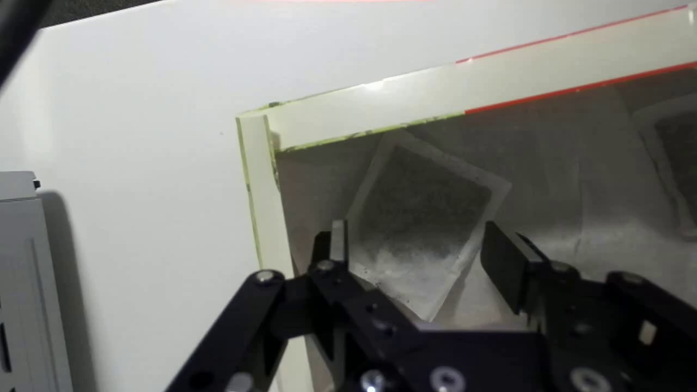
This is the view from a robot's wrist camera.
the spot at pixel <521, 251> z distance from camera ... 0.137 meters.
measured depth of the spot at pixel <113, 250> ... 0.337 meters.
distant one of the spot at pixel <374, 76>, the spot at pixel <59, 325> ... The spot at pixel <59, 325>.
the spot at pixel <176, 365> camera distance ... 0.333 meters.
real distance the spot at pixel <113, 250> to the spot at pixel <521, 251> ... 0.328 meters.
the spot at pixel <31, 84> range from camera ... 0.341 meters.
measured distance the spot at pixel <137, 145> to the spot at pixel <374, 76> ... 0.198 meters.
